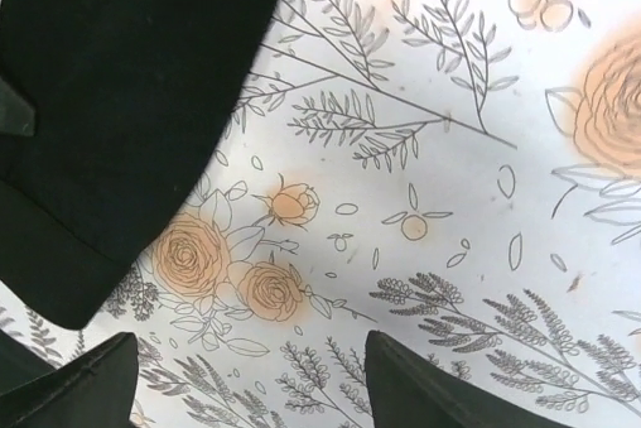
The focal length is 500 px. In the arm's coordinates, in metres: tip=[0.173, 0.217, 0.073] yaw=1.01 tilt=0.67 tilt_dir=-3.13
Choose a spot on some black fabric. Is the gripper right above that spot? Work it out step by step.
Black fabric: pixel (130, 62)
Where the gripper would land: (311, 282)
Gap right in the image: about -0.073 m
Gap up in the image: about 0.085 m
Image right, in the arm's axes = (cos(yaw), sin(yaw)) = (cos(1.01), sin(1.01)) = (0.532, 0.847)
Image up, in the arm's axes = (-sin(yaw), cos(yaw)) = (-0.847, 0.532)
Move = gap right * image right + gap up * image up = -0.073 * (0.532, 0.847) + 0.085 * (-0.847, 0.532) = (-0.111, -0.017) m
New position = tip + move = (0.173, 0.217) + (-0.111, -0.017) = (0.062, 0.200) m
Distance to move = sqrt((-0.111)^2 + (-0.017)^2) = 0.112 m
Lined up (within 0.02 m)? 0.112 >= 0.02, so no
